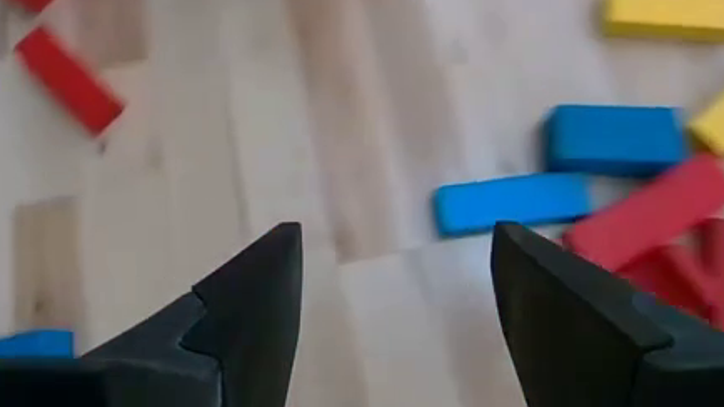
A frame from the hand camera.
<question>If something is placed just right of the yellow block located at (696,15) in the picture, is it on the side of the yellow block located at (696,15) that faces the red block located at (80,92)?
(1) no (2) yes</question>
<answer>(1)</answer>
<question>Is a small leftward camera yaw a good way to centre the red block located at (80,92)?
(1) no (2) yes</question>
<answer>(2)</answer>
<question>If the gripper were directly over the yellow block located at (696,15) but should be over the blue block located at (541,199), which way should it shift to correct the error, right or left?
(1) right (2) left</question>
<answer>(2)</answer>
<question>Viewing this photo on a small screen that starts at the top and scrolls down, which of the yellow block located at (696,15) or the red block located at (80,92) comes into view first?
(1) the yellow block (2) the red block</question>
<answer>(1)</answer>
